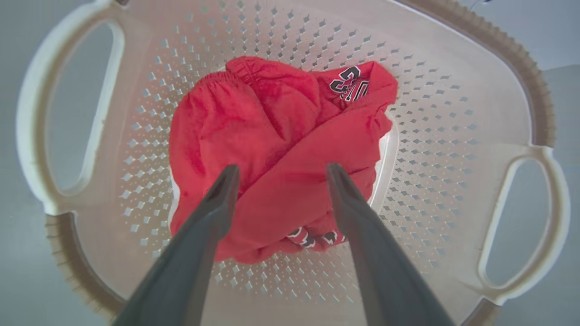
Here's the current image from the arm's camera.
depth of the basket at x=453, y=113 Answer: 8.3 inches
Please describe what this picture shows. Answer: A camera looks down past two gripper fingers into a pale, perforated plastic basket that holds a crumpled red garment with black and white markings.
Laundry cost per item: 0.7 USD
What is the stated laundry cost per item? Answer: 0.7 USD
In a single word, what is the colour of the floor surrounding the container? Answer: Grey
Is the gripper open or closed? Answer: Open
